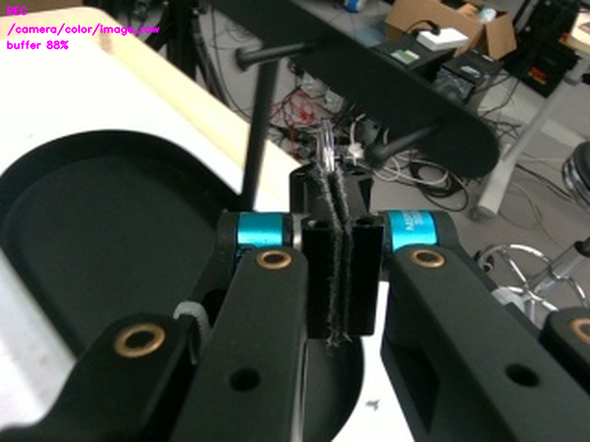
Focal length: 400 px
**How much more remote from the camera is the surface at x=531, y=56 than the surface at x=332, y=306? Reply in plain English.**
My estimate is 2130 millimeters.

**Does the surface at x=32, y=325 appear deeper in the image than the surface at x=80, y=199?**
No

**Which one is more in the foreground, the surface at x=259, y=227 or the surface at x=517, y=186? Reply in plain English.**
I'd say the surface at x=259, y=227.

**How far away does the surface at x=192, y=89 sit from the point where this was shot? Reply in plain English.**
465 millimeters, roughly.

